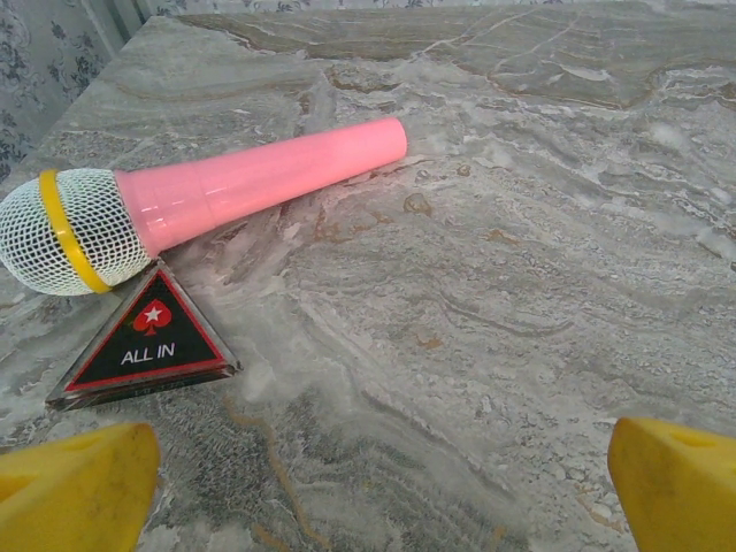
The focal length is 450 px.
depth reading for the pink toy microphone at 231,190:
19 cm
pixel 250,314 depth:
19 cm
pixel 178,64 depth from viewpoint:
33 cm
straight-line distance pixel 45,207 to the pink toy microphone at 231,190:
7 cm
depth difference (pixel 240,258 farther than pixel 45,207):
4 cm
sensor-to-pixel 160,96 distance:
30 cm
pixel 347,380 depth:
17 cm
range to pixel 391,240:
21 cm
